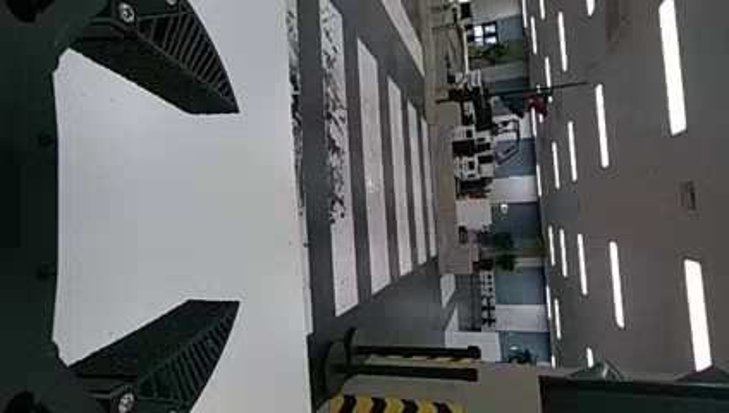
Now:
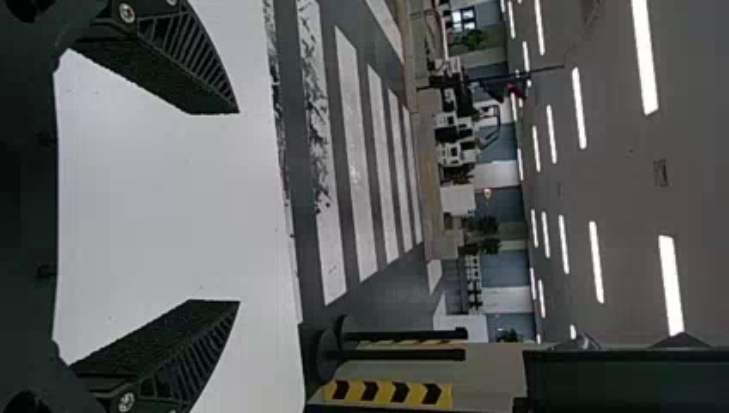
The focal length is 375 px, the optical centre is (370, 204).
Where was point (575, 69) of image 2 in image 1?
[598, 86]
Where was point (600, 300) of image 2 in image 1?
[620, 324]
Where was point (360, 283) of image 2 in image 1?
[372, 295]
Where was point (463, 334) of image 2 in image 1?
[476, 353]
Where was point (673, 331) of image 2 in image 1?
[699, 360]
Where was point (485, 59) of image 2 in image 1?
[506, 73]
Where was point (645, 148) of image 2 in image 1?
[671, 169]
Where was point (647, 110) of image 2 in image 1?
[674, 131]
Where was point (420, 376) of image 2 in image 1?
[429, 394]
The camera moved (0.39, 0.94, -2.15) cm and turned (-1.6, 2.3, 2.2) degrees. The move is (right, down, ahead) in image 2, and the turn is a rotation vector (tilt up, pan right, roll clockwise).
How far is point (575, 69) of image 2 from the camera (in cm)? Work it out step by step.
In image 1: (598, 86)
Lens distortion: small
With the camera's turn undone = (598, 86) rotated by (1.6, -2.3, -2.2) degrees = (575, 69)
Disparity in x = 575 − 575 = 0 px, too small to triangulate
Estimated depth ≈ 579.4 cm
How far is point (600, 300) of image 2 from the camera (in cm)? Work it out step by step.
In image 1: (620, 324)
Lens distortion: small
With the camera's turn undone = (620, 324) rotated by (1.6, -2.3, -2.2) degrees = (601, 301)
Disparity in x = 601 − 600 = 1 px, too small to triangulate
Estimated depth ≈ 572.0 cm
